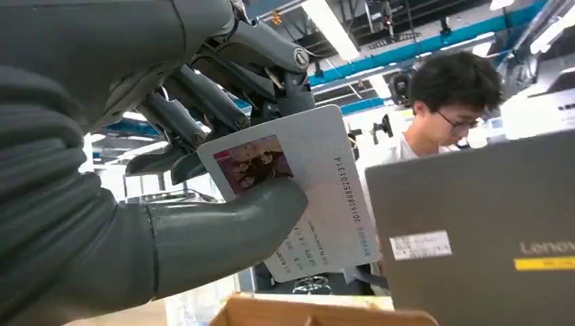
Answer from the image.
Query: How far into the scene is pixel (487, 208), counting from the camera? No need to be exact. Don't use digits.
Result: Thirty centimetres
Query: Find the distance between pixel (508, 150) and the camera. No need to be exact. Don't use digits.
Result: Twenty-nine centimetres
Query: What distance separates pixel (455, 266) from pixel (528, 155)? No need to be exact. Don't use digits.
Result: Thirteen centimetres
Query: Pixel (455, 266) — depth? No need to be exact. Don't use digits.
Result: Thirty-one centimetres
